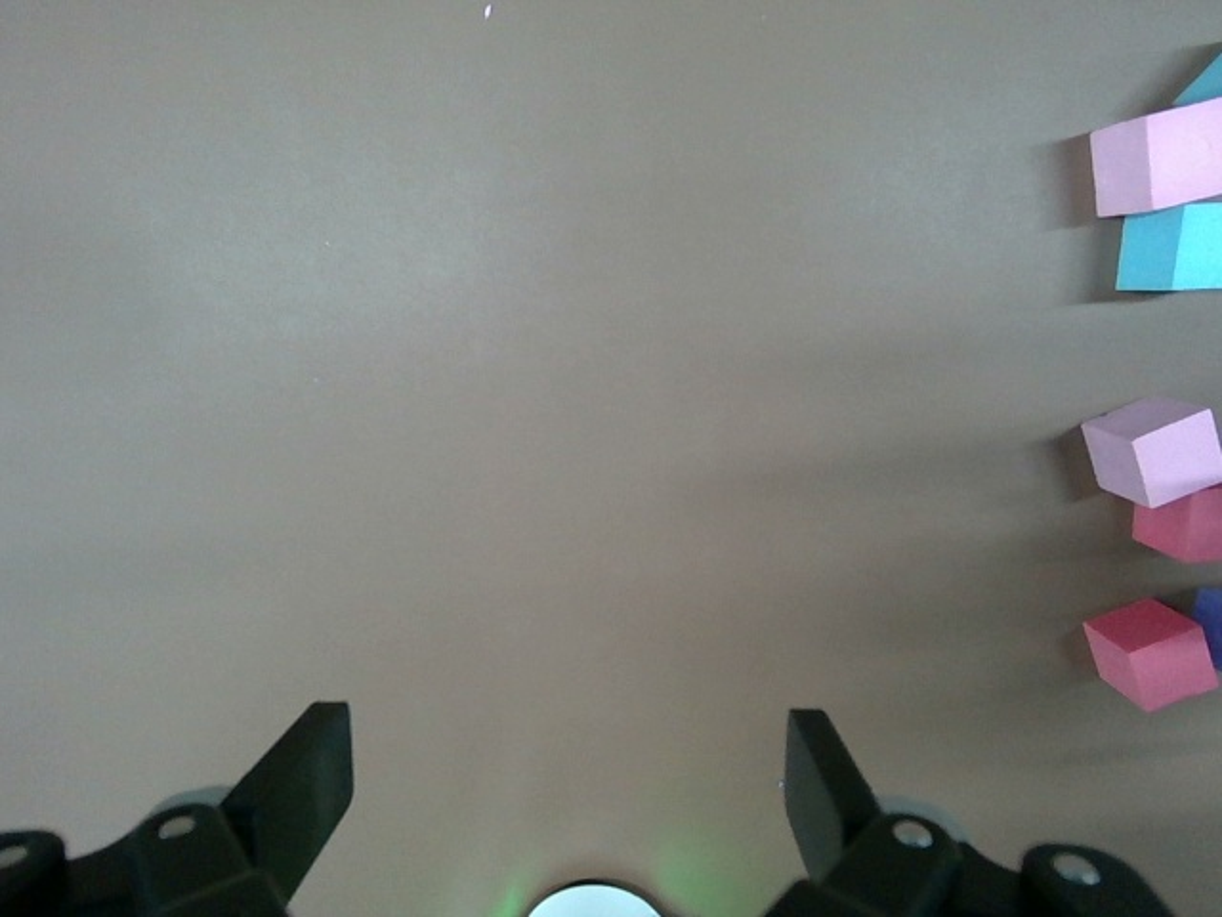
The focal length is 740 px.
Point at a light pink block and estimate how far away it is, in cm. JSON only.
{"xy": [1156, 161], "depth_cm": 50.2}
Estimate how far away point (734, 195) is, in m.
0.564
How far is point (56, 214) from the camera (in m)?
0.565
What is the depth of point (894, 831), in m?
0.107
